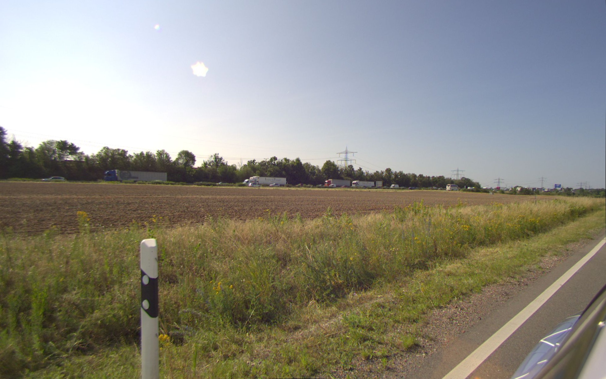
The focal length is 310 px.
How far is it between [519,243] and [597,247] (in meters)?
1.74

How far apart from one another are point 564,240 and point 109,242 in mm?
11719

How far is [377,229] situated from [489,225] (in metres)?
5.43

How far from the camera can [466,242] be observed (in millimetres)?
9161

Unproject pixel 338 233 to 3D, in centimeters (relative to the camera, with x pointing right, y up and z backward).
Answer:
(91, -107, -729)

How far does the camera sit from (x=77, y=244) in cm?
485

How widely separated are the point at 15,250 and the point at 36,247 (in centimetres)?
36

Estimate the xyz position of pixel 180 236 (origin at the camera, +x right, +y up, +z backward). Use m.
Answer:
(-2.22, -0.90, -5.85)

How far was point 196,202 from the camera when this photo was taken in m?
16.6

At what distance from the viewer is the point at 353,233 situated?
719 cm

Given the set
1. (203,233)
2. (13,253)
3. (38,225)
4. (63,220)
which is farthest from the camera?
(63,220)

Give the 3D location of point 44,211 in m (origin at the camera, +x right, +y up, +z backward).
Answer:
(-8.72, -0.85, -10.72)

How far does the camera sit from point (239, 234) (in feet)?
21.0

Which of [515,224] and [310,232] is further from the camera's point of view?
[515,224]

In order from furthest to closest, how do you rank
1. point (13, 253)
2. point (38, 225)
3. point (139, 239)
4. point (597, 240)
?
point (597, 240)
point (38, 225)
point (139, 239)
point (13, 253)

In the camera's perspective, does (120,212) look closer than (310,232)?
No

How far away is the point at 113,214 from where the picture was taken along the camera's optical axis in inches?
422

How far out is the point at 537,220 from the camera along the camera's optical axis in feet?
42.5

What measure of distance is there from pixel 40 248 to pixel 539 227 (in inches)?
623

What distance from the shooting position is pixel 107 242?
491 cm

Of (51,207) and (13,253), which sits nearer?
(13,253)

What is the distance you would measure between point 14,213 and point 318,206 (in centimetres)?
1256

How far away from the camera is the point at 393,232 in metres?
8.28
